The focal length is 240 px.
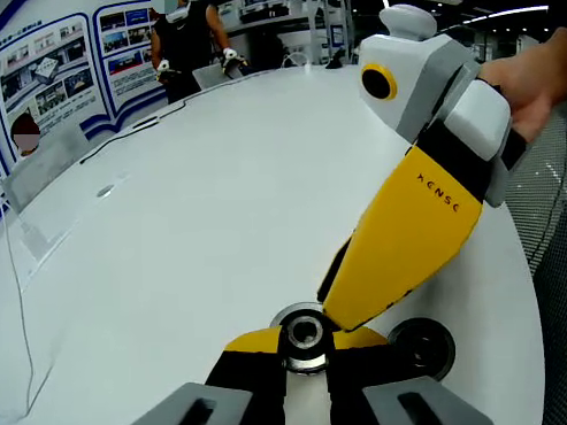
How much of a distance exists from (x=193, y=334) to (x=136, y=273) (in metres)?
0.099

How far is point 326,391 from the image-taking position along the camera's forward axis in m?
0.107

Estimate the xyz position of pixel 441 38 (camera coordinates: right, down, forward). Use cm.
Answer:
(9.5, -11.1, 9.9)

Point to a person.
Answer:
(190,31)

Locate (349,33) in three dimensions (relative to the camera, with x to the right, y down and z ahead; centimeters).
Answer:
(93.6, -273.7, 288.0)

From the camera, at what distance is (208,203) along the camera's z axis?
10.66 inches

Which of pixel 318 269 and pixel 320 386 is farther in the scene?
pixel 318 269

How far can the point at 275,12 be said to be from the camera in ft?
5.700

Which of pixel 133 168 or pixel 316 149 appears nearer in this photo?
pixel 316 149

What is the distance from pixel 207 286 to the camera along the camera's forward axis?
0.179 metres

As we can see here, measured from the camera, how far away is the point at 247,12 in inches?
72.49

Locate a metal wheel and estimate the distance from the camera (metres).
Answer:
(304,334), 0.121 metres

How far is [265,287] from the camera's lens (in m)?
0.172

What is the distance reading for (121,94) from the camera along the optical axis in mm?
1657

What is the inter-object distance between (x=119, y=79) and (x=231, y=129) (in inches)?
80.00

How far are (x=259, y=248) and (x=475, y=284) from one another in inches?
7.03

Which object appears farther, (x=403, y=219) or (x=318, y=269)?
(x=318, y=269)

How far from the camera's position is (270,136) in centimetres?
40.5

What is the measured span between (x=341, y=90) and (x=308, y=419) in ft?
2.489
